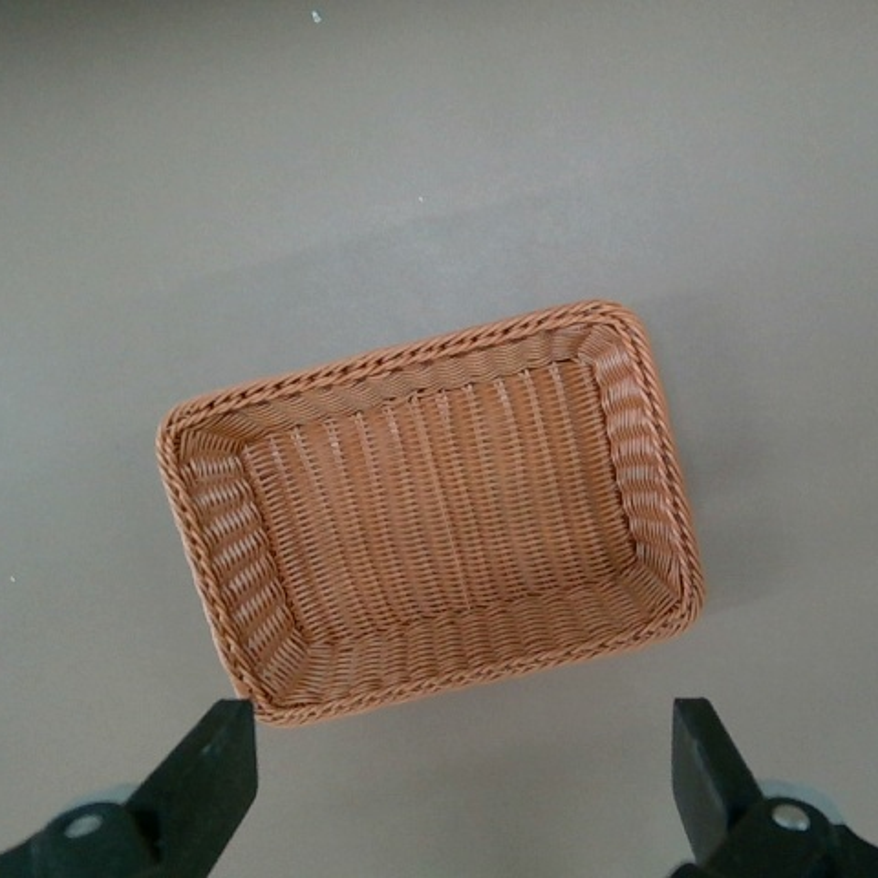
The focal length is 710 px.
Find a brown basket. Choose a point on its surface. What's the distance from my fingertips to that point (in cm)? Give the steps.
Where the fingertips would meet: at (466, 714), depth: about 16.4 cm
Brown basket: at (450, 511), depth: about 54.6 cm
Forward = object depth - fingertip depth = 54.6 - 16.4 = 38.2 cm
Right of the fingertips: about -3.5 cm
Down from the fingertips: about -1.3 cm
Straight-line distance = sqrt(forward^2 + right^2 + down^2) = sqrt(38.2^2 + (-3.5)^2 + (-1.3)^2) = 38.4 cm
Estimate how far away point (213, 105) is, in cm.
50.8
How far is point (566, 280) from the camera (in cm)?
52.7
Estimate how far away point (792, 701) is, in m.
0.575
